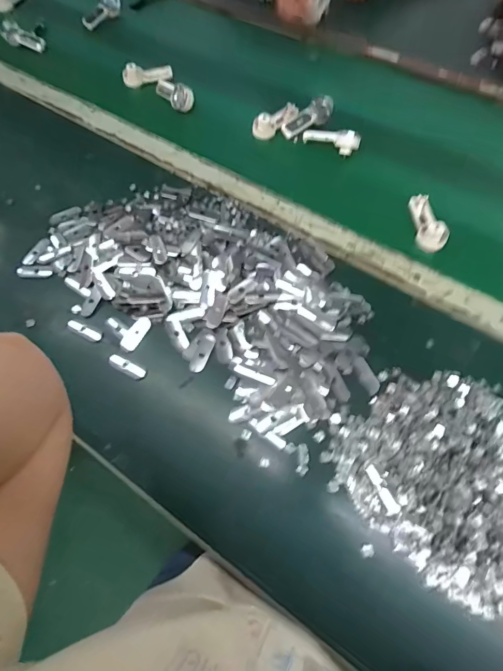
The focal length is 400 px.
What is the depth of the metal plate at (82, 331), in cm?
55.0
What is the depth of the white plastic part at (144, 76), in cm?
79.8
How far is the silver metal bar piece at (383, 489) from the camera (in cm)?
44.0
